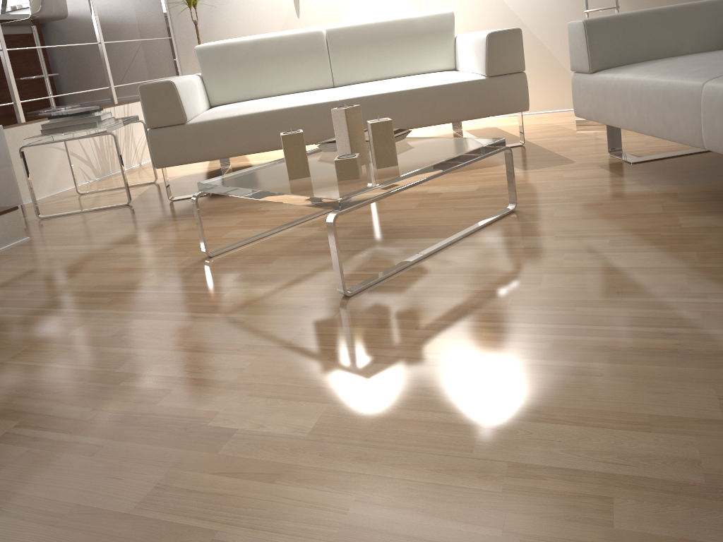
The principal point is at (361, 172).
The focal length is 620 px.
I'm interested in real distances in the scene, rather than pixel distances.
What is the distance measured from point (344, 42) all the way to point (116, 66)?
2.60 meters

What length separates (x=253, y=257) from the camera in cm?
197

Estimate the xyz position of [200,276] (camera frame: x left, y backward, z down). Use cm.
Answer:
(49, -187, 32)

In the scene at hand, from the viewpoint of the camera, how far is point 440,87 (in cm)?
286

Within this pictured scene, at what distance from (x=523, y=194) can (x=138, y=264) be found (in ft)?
4.47

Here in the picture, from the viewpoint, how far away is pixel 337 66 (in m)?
3.41

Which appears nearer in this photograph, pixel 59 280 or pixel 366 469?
pixel 366 469

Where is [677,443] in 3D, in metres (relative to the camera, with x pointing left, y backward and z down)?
(-0.45, -0.87, 0.38)

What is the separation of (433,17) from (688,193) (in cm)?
187

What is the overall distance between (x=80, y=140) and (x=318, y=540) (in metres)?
3.63

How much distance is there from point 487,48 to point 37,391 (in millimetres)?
2239

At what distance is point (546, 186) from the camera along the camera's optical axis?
7.49 feet

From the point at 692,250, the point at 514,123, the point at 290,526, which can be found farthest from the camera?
the point at 514,123

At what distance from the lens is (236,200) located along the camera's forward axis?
2825mm

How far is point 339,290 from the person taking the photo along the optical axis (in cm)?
154

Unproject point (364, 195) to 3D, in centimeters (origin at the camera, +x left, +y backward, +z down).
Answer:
(-1, -157, 6)

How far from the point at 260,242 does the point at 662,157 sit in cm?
160

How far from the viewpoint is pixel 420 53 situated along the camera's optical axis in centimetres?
343

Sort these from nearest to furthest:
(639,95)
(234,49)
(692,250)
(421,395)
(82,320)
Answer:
1. (421,395)
2. (692,250)
3. (82,320)
4. (639,95)
5. (234,49)

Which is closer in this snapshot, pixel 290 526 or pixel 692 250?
pixel 290 526

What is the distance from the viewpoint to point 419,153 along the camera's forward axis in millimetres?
1945

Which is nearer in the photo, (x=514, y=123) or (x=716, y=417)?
(x=716, y=417)

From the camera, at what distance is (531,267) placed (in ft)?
5.13
